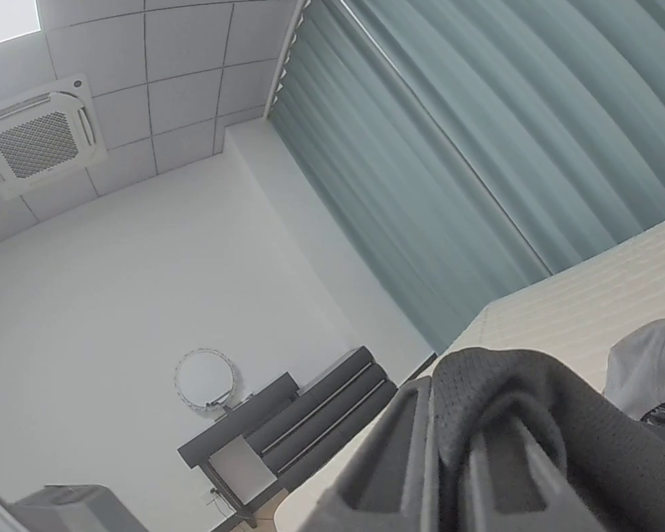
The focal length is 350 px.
What's the 3D distance pixel (441, 208) to pixel (435, 261)?
1) 46 centimeters
2) 29 centimeters
1)
Which one is closer up, pixel (441, 208) or pixel (269, 465)?
1) pixel (441, 208)
2) pixel (269, 465)
1)
Pixel (269, 465) from pixel (416, 277), distance?
1) 526 centimeters
2) 308 centimeters
3) 181 centimeters
3)
From this vantage point, how far off is pixel (598, 117)?
1) 109 centimeters
2) 203 centimeters
1)
I'd like the distance from the camera to pixel (416, 277).
1) 138 centimeters
2) 273 centimeters
2)
What depth does the camera see pixel (435, 261) at?
1) 244 centimeters
2) 114 centimeters
1)
